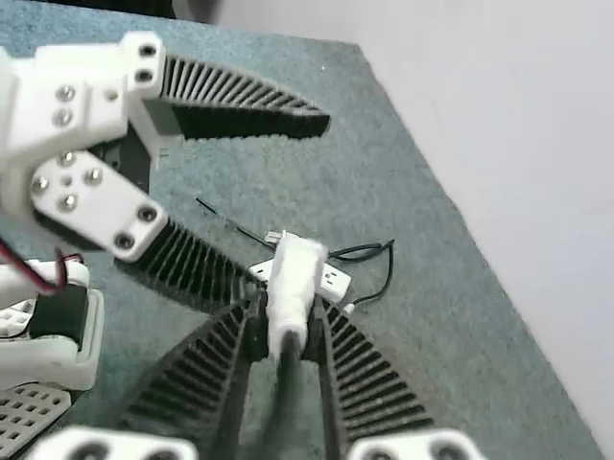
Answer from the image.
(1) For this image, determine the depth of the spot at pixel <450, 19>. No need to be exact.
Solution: Somewhere near 62 centimetres.
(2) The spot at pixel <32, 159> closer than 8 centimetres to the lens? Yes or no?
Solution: No.
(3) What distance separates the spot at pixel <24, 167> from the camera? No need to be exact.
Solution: 12 centimetres, roughly.
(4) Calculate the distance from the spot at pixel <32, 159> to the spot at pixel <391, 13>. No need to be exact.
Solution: Roughly 71 centimetres in a straight line.
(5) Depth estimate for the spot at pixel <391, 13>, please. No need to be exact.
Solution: 72 centimetres from the camera.
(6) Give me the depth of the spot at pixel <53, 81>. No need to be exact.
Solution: Its depth is about 13 centimetres.
